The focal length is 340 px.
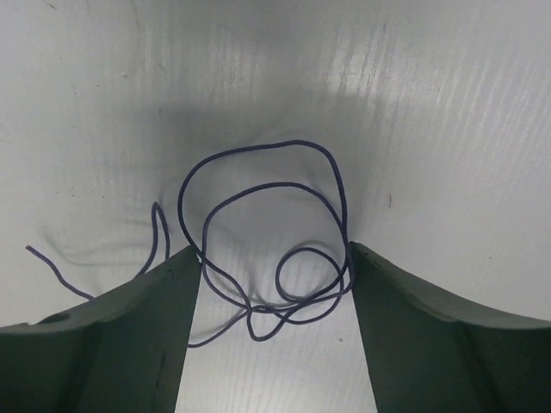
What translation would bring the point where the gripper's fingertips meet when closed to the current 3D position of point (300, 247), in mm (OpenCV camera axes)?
(12, -1, 9)

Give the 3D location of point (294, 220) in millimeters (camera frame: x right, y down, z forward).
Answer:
(8, 4, 152)

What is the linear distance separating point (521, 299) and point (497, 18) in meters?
0.133

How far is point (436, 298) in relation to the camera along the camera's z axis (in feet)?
0.277

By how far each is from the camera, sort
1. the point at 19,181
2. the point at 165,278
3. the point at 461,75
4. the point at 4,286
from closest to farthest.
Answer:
1. the point at 165,278
2. the point at 461,75
3. the point at 19,181
4. the point at 4,286

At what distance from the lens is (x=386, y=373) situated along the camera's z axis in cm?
9.9

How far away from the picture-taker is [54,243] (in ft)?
0.523

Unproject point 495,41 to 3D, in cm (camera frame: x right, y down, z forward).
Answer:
(7.9, -6.2, 12.1)

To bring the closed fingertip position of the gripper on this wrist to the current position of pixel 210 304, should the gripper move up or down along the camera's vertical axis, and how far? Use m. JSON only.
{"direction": "down", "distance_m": 0.030}

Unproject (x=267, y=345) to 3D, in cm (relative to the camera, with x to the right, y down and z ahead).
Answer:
(-0.5, 7.4, 18.5)

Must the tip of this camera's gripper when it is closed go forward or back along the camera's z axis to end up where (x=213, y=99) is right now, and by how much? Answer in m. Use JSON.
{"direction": "back", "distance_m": 0.019}

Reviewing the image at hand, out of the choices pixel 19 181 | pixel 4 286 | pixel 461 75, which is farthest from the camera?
pixel 4 286

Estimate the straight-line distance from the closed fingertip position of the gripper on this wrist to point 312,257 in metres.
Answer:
0.022

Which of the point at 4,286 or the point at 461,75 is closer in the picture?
the point at 461,75

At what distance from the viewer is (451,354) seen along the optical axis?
0.202 feet

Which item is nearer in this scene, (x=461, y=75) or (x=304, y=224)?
(x=461, y=75)

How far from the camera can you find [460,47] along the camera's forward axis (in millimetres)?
122

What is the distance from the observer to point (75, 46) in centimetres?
12.3

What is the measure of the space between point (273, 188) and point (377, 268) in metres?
0.057

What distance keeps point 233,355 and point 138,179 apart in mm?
111

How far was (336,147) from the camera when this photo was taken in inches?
5.43

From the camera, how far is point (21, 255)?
0.162 meters

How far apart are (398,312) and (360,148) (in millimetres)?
72

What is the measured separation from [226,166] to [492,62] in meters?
0.109

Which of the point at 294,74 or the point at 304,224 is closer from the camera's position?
the point at 294,74

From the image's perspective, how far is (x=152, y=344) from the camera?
0.091 metres
